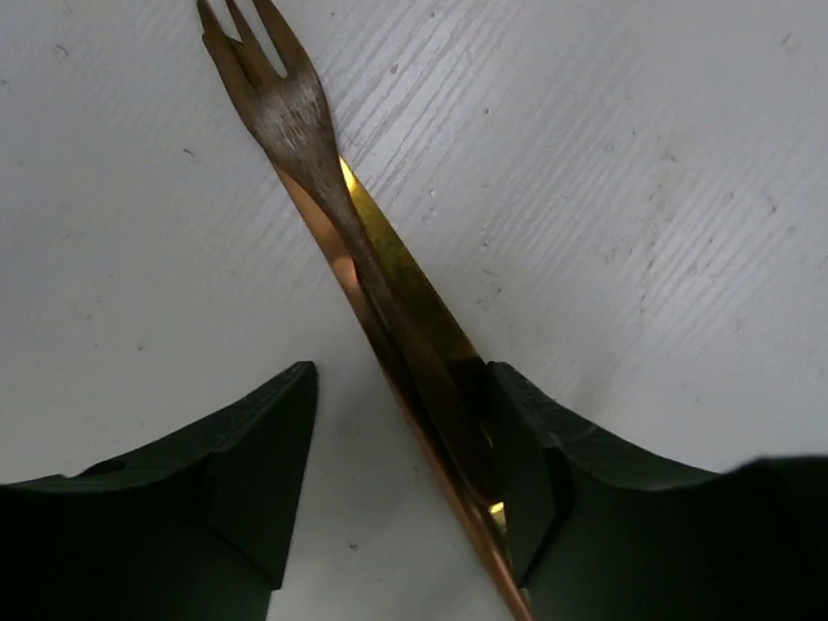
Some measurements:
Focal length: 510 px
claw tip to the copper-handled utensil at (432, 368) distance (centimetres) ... 1.0
